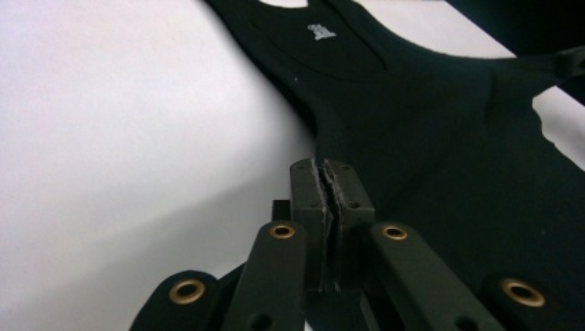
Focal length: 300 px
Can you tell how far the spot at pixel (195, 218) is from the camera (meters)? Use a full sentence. The spot at pixel (195, 218) has a depth from the camera of 0.152 meters.
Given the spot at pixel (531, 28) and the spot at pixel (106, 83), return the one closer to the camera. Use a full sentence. Checking the spot at pixel (531, 28) against the spot at pixel (106, 83), the one with less depth is the spot at pixel (106, 83).
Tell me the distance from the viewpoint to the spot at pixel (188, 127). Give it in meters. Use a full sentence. The spot at pixel (188, 127) is at a depth of 0.184 meters.
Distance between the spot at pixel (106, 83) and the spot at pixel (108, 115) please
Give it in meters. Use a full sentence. In the real scene, the spot at pixel (106, 83) and the spot at pixel (108, 115) are separated by 0.027 meters, point to point.
